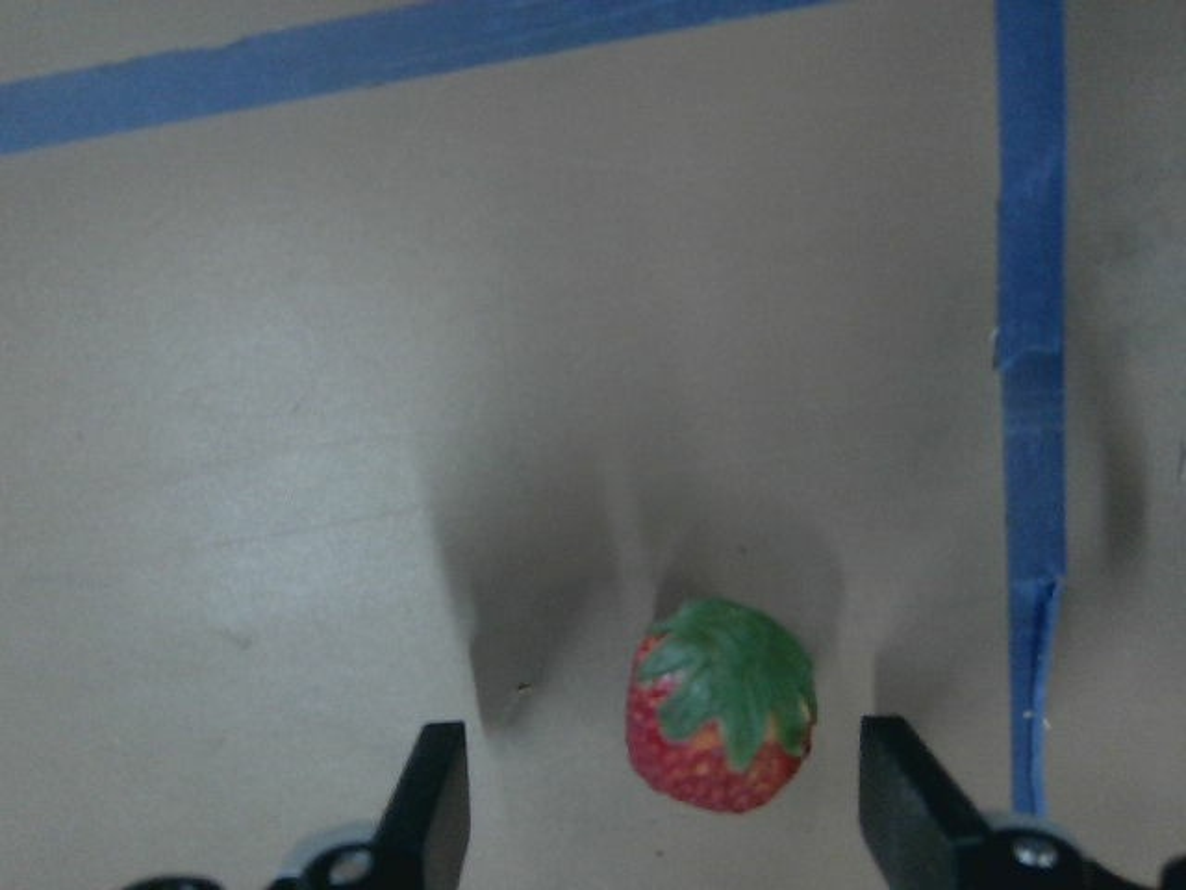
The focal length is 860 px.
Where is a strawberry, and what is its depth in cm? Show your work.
Location: (723, 696)
Opposite edges: (700, 805), (742, 607)
Apparent size = √((742 − 700)² + (805 − 607)²) = 202 px
Physical size ≈ 3.1 cm
Distance from the camera = focal length × physical size ÷ apparent size = 860 × 3.1 ÷ 202 = 13.2 cm
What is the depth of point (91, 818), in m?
0.168
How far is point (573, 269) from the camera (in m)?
0.138
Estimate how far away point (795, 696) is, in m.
0.134
